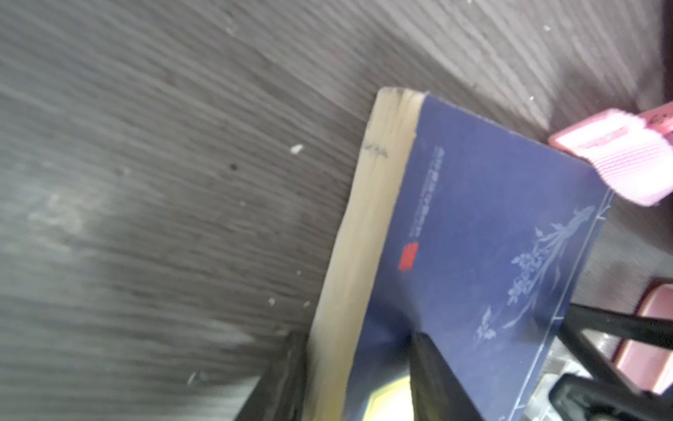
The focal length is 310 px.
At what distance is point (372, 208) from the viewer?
0.248ft

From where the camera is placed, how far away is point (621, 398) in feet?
0.369

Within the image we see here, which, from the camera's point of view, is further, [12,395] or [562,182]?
[562,182]

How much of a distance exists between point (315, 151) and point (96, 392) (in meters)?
0.074

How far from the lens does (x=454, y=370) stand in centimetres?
11.0

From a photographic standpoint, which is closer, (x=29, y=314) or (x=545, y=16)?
(x=29, y=314)

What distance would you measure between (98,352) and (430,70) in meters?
0.105

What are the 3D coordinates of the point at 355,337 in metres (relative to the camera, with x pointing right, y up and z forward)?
(0.005, -0.029, 0.079)

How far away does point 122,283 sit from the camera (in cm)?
7.2

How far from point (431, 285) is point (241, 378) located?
0.060 meters

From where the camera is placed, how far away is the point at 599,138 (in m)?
0.110

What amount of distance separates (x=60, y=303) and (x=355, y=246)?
0.064m

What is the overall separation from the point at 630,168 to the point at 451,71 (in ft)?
0.293

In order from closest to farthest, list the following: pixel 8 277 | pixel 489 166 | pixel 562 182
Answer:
pixel 8 277, pixel 489 166, pixel 562 182

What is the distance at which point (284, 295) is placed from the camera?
0.295 feet

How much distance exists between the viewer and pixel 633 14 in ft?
0.359

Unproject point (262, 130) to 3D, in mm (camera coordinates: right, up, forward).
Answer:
(-17, 18, 71)

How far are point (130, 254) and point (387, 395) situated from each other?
2.97 inches

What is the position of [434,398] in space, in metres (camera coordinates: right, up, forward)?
(0.022, -0.039, 0.071)

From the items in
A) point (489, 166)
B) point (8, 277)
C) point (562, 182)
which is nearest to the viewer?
point (8, 277)

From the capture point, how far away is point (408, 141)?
70 millimetres

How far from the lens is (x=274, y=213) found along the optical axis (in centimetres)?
8.0

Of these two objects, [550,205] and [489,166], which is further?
[550,205]
